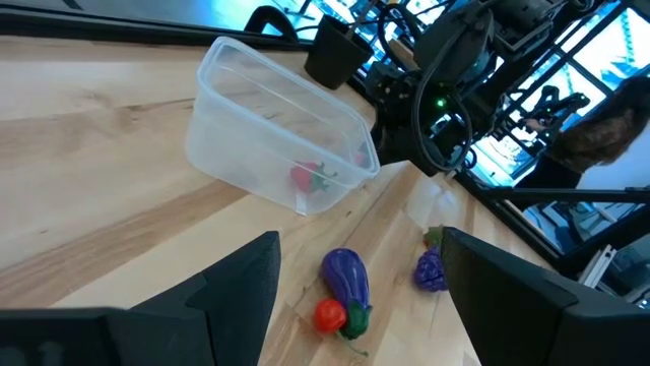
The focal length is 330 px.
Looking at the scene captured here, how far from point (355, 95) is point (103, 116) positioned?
1.833 feet

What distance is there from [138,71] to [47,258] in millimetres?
226

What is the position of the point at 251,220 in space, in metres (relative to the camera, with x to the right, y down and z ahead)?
(-0.067, 0.030, 0.289)

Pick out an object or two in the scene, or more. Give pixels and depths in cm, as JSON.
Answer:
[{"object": "strawberry", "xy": [309, 177], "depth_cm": 28.9}, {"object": "eggplant", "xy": [346, 279], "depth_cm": 27.3}, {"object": "tupperware", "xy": [279, 142], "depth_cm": 25.7}]

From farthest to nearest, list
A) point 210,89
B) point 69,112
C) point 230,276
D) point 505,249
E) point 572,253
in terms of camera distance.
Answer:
point 572,253, point 505,249, point 69,112, point 210,89, point 230,276

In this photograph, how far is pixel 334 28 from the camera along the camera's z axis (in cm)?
59.7

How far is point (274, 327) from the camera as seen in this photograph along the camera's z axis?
0.762ft

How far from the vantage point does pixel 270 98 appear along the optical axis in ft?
1.18

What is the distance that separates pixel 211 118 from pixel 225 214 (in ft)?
0.26

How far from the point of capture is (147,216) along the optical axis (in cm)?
23.3

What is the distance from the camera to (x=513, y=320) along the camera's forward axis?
0.07 meters

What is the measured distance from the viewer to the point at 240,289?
0.236 ft

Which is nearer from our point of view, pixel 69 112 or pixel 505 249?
pixel 69 112

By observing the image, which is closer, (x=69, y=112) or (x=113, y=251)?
(x=113, y=251)

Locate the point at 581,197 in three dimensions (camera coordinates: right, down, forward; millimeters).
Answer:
(527, 24, 677)

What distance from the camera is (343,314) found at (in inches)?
9.95

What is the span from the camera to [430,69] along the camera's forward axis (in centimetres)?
32.4

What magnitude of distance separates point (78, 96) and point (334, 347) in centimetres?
29.1
